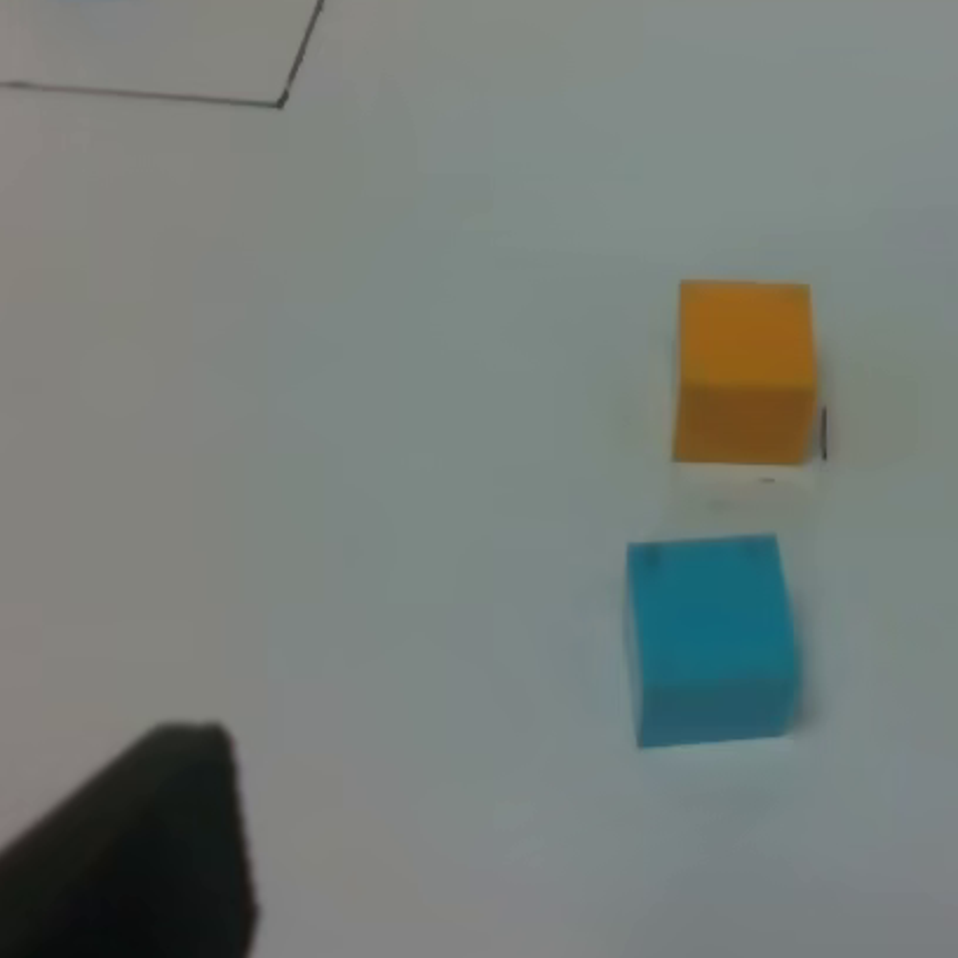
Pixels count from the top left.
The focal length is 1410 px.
Q: What is the remaining forward travel for the fingers to reach the orange block located at x=743, y=372?
a: 10.7 centimeters
b: 28.4 centimeters
c: 17.4 centimeters
A: b
Q: Measure the sideways offset of the light blue block located at x=712, y=639 from the jaws.
A: 1.5 centimeters to the right
Q: Distance the end effector must still advance to draw even with the light blue block located at x=712, y=639?
a: 46.4 centimeters
b: 31.3 centimeters
c: 68.9 centimeters
d: 21.1 centimeters
A: d
Q: left/right distance from the fingertips to the orange block located at x=743, y=372
a: 2.7 centimeters to the left
b: 2.7 centimeters to the right
A: b
